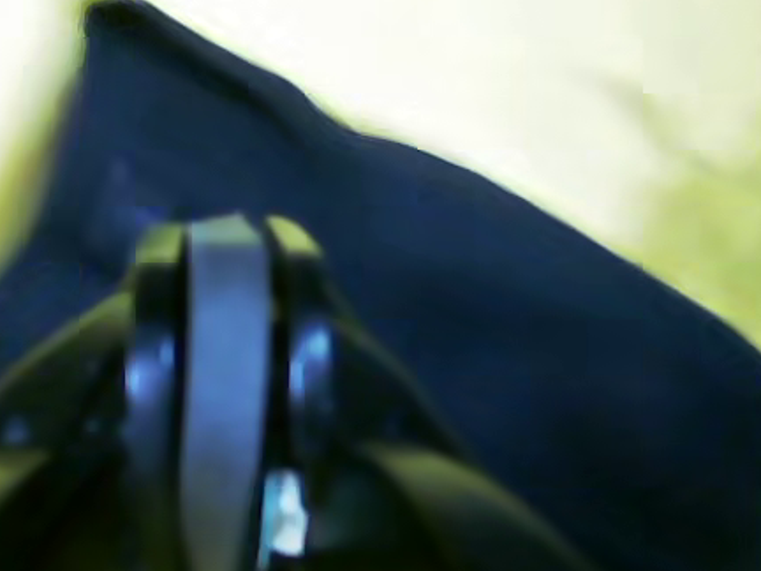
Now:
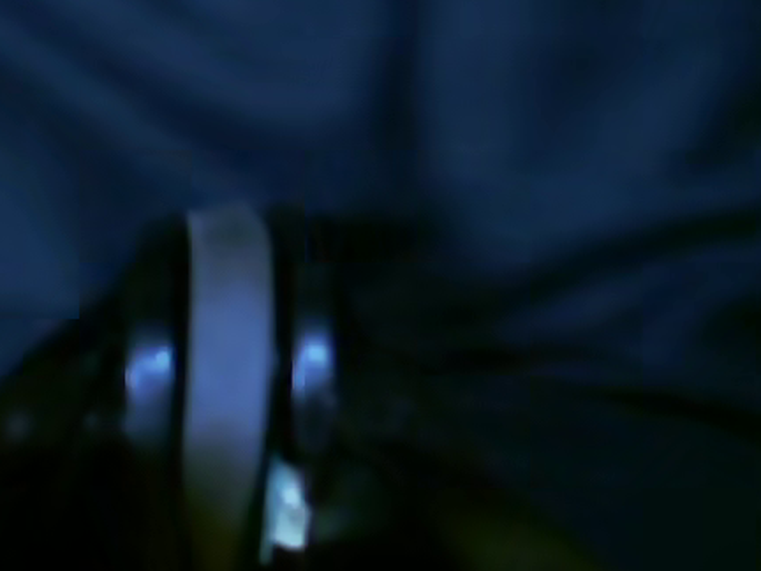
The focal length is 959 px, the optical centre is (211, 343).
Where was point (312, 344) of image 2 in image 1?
on the gripper
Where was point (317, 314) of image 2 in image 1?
on the gripper
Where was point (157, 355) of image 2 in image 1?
on the gripper
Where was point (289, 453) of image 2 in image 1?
on the gripper
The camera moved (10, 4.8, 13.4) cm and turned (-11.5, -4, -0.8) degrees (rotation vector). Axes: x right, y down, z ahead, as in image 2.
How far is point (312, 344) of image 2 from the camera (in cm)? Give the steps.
Match in image 1: it moves with the camera, so can't triangulate
Estimated depth ≈ 9.6 cm
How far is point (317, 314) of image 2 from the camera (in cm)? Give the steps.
Match in image 1: it moves with the camera, so can't triangulate
Estimated depth ≈ 9.8 cm
